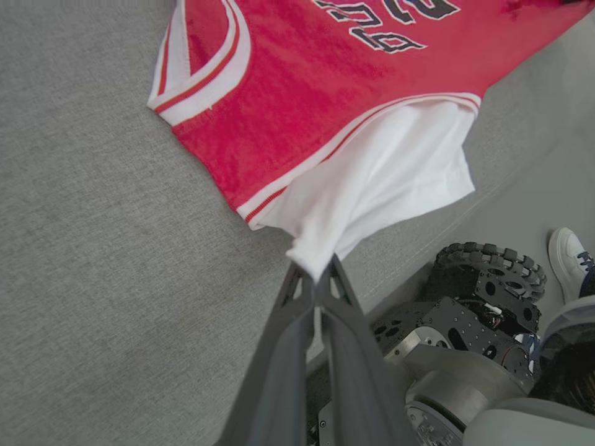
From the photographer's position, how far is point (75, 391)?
149mm

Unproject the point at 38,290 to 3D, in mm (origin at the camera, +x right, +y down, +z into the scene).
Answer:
(-125, 33, 152)

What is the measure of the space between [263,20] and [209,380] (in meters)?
0.235

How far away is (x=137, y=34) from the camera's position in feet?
0.643

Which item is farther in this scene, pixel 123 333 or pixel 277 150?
pixel 277 150

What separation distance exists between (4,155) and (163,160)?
0.073 meters

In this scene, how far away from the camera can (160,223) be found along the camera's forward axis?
17.9cm

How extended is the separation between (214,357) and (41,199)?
12.2 cm

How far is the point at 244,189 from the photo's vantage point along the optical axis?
0.194 m

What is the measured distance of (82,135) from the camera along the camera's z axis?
173 millimetres

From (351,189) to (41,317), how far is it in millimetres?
160

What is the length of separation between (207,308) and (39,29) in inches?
7.25

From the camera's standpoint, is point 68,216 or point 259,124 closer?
point 68,216

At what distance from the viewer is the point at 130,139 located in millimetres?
182

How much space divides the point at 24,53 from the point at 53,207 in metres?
0.089

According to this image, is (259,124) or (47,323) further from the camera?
(259,124)

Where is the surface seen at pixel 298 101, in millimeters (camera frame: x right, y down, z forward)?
(1, -82, 207)

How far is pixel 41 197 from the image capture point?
0.160 meters

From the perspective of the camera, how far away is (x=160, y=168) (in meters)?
0.185

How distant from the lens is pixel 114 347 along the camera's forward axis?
0.160m

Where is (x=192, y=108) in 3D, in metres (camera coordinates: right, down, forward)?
(-0.063, -0.070, 0.193)
